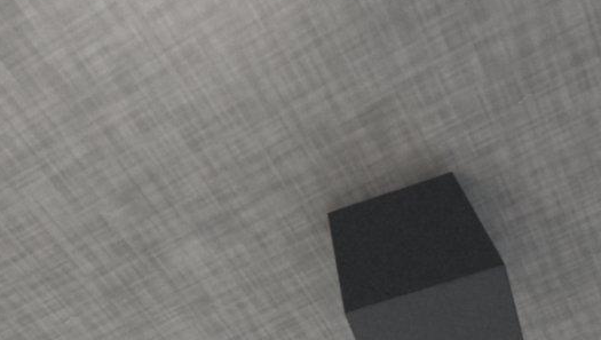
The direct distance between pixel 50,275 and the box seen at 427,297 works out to 204 mm.
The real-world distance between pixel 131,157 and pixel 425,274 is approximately 151 mm.
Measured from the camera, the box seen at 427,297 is 261 mm away.
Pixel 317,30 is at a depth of 296 mm.
